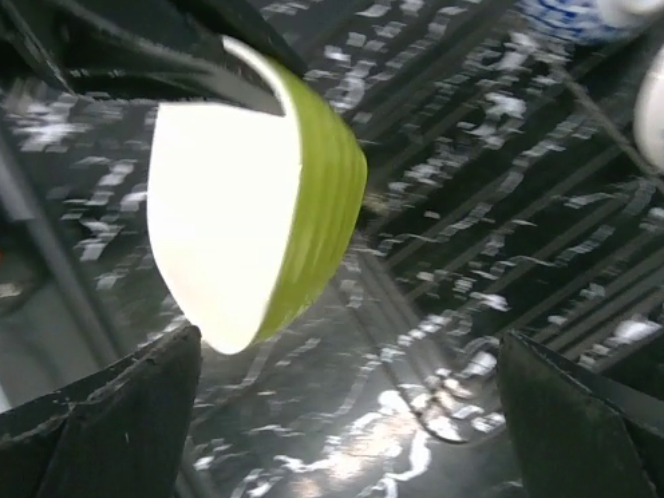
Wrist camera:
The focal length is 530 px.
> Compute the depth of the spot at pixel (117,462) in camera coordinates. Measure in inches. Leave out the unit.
3.8
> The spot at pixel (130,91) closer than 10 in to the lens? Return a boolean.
true
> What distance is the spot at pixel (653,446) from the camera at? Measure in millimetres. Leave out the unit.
69
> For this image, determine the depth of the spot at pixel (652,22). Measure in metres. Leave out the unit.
0.382
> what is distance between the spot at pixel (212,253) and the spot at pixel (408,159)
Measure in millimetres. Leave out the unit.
249
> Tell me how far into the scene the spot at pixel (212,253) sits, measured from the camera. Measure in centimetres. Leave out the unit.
21.7
